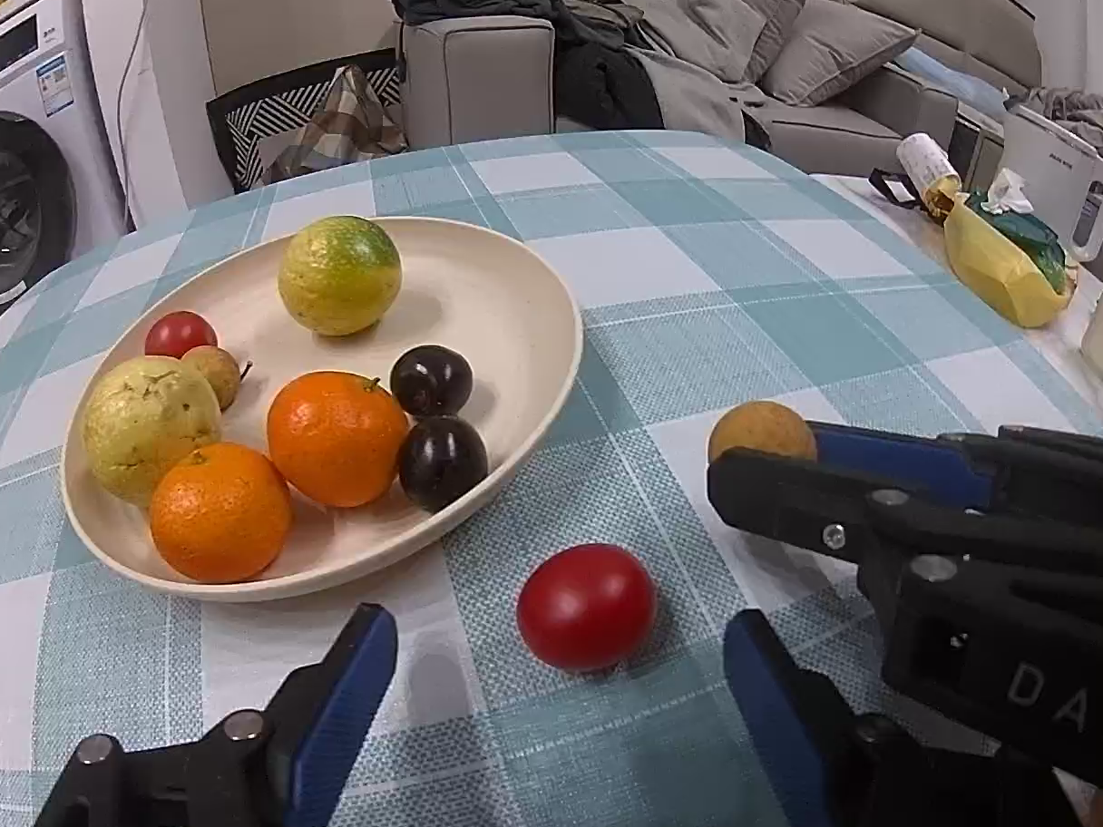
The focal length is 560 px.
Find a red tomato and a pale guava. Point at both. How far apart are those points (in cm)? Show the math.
Red tomato: at (585, 608), depth ≈ 11.4 cm
Pale guava: at (152, 406), depth ≈ 12.5 cm
Gap across the image ≈ 12.7 cm
Depth gap = 12.5 - 11.4 = 1.1 cm
Straight-line distance = √(gap across the image² + depth gap²) = √(12.7² + 1.1²) = 12.7 cm
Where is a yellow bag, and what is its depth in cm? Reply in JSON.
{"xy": [983, 259], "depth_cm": 41.7}
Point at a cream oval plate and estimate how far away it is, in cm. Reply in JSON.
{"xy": [480, 292], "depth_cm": 22.5}
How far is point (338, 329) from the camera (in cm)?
19.6
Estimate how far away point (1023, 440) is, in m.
0.112
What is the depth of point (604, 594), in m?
0.115
